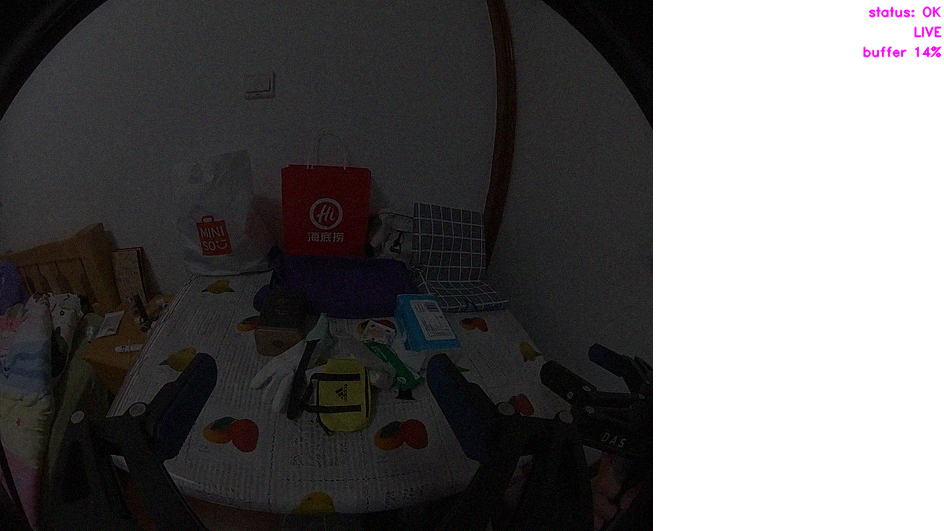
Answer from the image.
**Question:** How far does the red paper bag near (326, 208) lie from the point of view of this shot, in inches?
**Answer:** 24.5 inches

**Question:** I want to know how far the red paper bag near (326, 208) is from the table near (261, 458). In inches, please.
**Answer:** 22.0 inches

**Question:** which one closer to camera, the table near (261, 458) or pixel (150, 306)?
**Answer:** the table near (261, 458)

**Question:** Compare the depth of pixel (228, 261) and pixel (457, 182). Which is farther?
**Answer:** pixel (457, 182)

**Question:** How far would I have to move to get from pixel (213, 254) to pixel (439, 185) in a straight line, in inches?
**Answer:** 28.3 inches

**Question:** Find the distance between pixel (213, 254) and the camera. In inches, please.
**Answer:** 23.0 inches

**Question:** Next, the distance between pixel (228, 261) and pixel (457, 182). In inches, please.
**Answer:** 29.7 inches

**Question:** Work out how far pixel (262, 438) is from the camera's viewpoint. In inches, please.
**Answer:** 11.6 inches

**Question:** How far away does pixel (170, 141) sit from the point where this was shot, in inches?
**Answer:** 22.9 inches

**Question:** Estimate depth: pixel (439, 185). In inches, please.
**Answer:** 28.1 inches

